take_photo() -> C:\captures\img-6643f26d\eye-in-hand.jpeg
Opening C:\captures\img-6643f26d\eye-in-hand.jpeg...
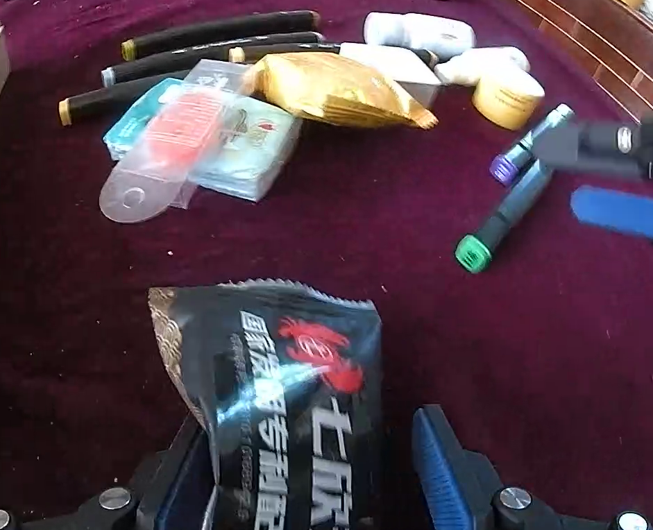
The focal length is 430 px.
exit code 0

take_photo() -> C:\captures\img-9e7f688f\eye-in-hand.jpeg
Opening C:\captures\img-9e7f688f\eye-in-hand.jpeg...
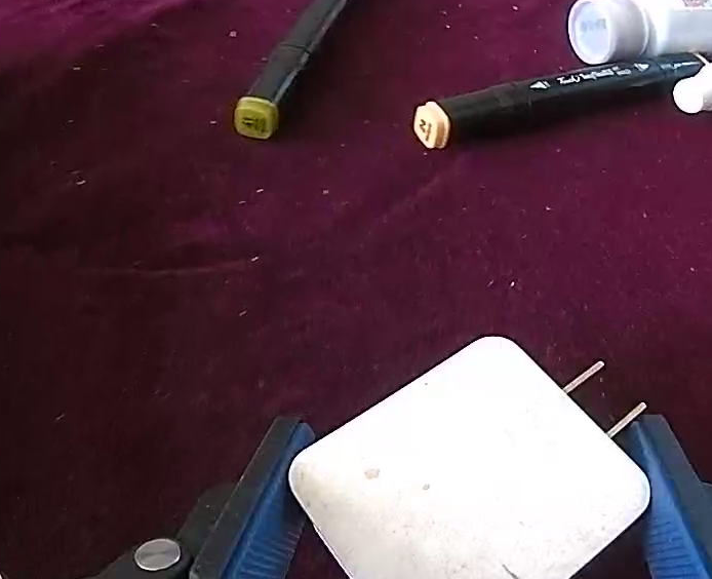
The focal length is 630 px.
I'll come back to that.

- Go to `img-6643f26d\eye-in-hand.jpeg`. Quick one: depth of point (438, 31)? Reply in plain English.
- The distance from the camera to point (438, 31) is 27.1 cm.
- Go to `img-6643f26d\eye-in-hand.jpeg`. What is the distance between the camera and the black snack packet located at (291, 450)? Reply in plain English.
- The camera sees the black snack packet located at (291, 450) at a depth of 8.4 cm.
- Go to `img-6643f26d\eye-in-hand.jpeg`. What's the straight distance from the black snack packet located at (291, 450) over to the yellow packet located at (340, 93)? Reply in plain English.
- The actual distance between the black snack packet located at (291, 450) and the yellow packet located at (340, 93) is close to 14.5 cm.
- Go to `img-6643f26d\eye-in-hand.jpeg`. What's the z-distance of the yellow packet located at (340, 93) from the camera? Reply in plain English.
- The yellow packet located at (340, 93) appears at a camera distance of 17.3 cm.
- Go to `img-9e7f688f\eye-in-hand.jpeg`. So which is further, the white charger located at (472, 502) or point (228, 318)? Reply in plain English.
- Comparing how far the white charger located at (472, 502) and point (228, 318) are from the camera, the farther is point (228, 318).
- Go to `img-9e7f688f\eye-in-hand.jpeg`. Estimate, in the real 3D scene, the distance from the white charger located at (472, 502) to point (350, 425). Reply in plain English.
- As the crow flies, the white charger located at (472, 502) to point (350, 425) is 2.4 cm.
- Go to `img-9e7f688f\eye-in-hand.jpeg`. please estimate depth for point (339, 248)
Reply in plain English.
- The estimated depth of point (339, 248) from the camera is 17.0 cm.
